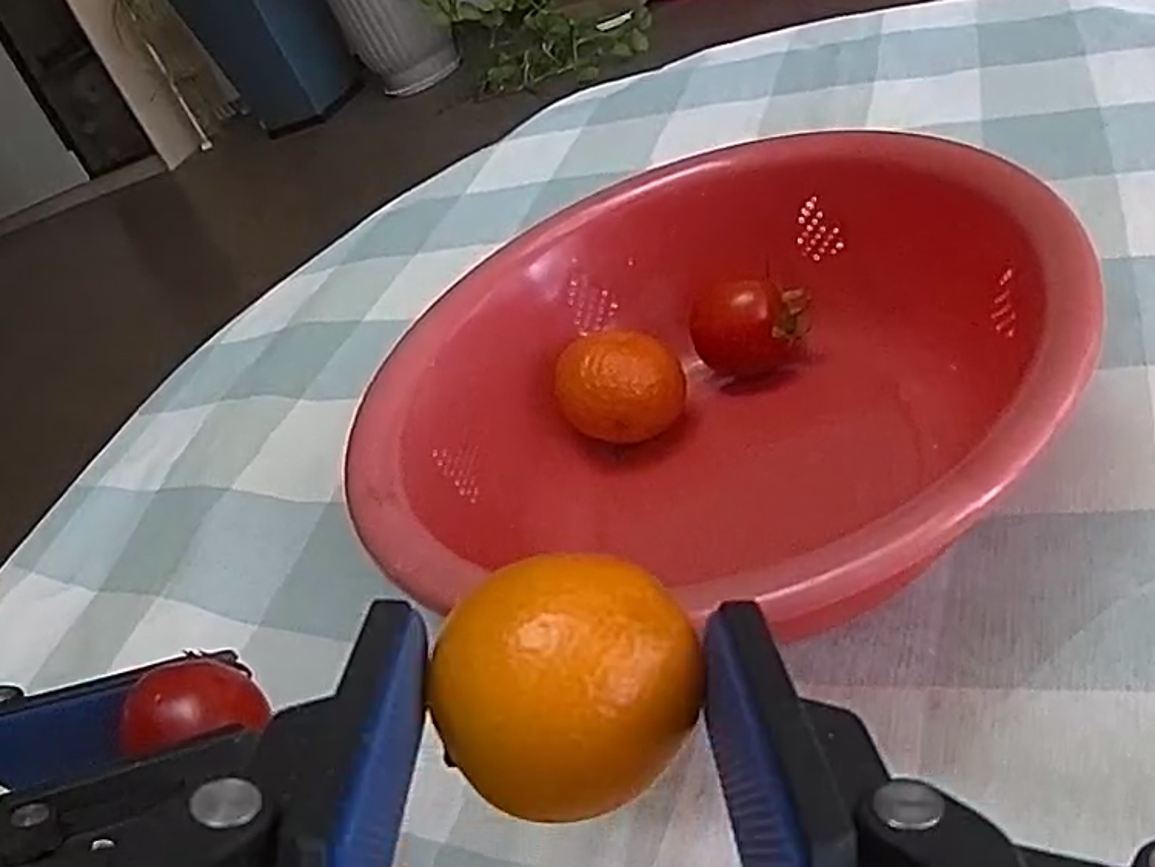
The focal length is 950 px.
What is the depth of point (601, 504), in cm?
28.0
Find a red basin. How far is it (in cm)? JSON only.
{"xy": [866, 567], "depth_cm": 15.4}
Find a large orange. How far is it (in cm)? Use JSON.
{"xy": [565, 684], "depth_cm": 10.9}
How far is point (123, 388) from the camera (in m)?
1.824
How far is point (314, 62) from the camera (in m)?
2.469
